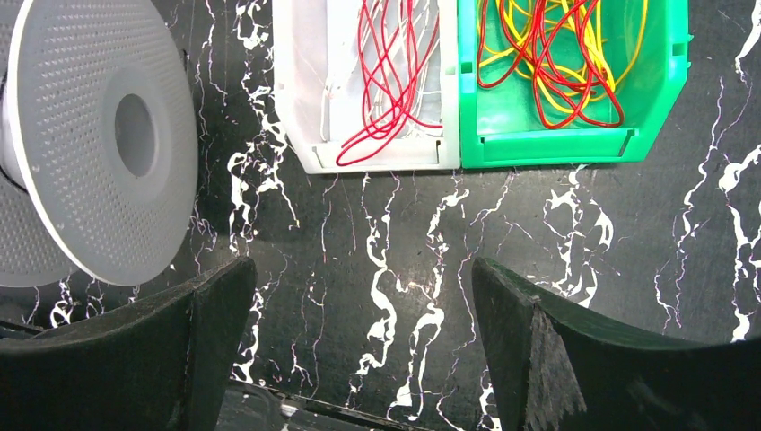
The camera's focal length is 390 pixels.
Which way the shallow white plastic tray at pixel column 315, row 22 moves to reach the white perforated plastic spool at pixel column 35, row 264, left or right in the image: left.
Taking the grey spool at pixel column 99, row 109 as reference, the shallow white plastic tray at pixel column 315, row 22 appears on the right side in the photo.
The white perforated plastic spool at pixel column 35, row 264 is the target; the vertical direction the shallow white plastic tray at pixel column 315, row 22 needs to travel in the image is down.
